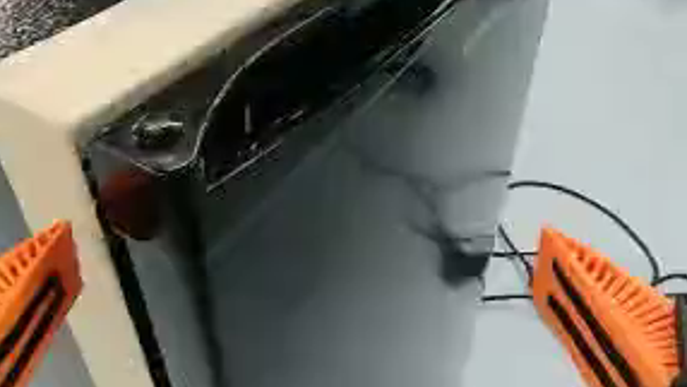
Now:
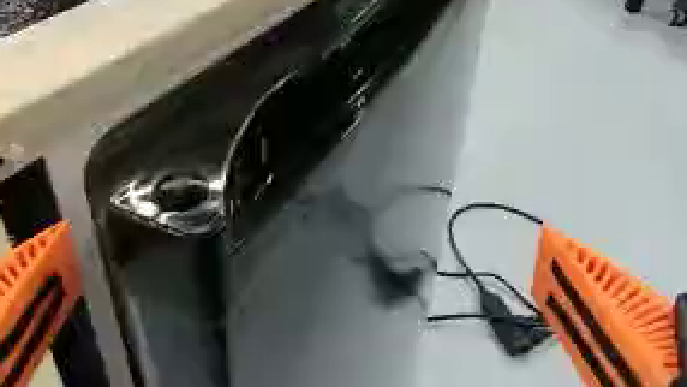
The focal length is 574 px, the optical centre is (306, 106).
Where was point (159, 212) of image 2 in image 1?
moved
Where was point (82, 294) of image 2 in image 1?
moved
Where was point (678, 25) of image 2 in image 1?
out of view
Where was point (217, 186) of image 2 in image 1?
moved
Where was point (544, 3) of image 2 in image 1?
out of view
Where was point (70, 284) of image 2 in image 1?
on the gripper
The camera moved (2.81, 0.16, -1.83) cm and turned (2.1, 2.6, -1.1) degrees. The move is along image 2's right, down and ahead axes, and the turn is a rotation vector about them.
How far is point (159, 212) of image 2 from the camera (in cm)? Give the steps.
Match in image 1: it moved, so can't triangulate
Depth: about 17.8 cm
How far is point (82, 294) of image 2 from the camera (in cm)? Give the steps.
Match in image 1: it moved, so can't triangulate
Depth: about 19.8 cm
